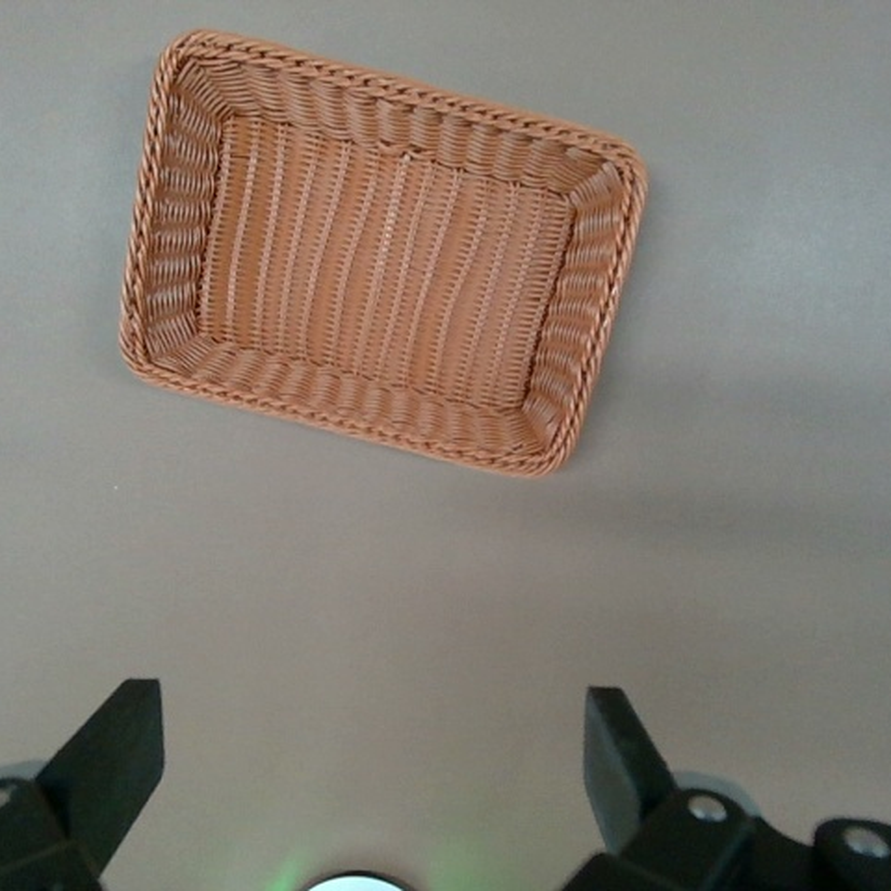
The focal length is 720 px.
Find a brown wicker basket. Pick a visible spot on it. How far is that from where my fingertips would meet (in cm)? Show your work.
Where the fingertips would meet: at (374, 725), depth ≈ 16.4 cm
Brown wicker basket: at (383, 258), depth ≈ 56.1 cm
Ahead = object depth − fingertip depth = 56.1 − 16.4 = 39.7 cm
Right of the fingertips ≈ -1.8 cm
Down from the fingertips ≈ -21.4 cm
Straight-line distance = √(ahead² + right² + down²) = √(39.7² + (-1.8)² + (-21.4)²) = 45.1 cm
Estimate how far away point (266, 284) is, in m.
0.57
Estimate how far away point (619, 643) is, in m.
0.63
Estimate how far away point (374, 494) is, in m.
0.61
